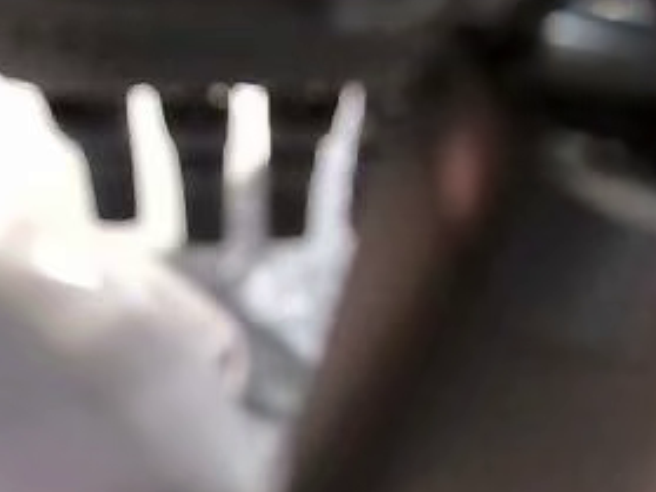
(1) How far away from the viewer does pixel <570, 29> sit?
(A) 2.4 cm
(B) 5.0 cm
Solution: B
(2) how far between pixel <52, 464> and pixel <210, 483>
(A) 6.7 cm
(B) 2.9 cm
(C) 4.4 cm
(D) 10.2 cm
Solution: B
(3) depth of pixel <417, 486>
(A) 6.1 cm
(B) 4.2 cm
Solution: A
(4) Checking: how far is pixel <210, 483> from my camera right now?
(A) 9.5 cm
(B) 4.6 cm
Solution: A
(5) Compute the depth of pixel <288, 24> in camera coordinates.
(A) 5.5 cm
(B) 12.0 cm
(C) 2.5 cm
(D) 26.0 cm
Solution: A
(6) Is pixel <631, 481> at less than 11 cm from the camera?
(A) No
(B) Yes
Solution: B
